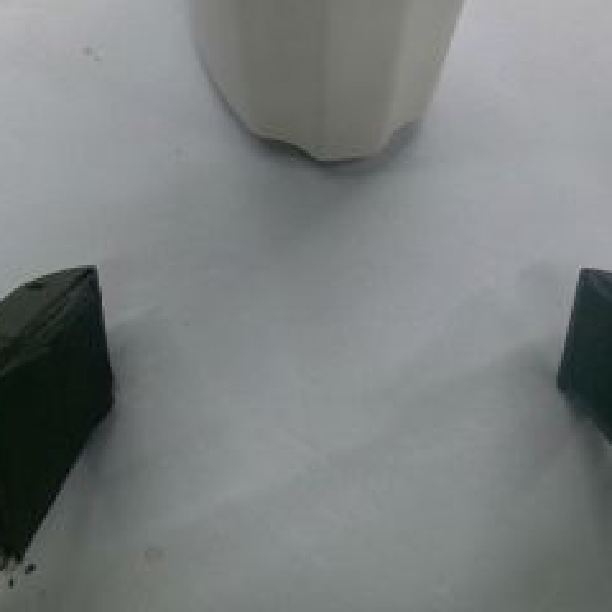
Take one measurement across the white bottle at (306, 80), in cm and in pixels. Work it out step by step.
Actual size ≈ 4.7 cm
Edge pixels: (215, 80), (437, 80)
Apparent size = 437 - 215 = 222 px
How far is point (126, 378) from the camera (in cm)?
10.1
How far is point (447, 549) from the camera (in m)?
0.091
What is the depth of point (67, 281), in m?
0.085
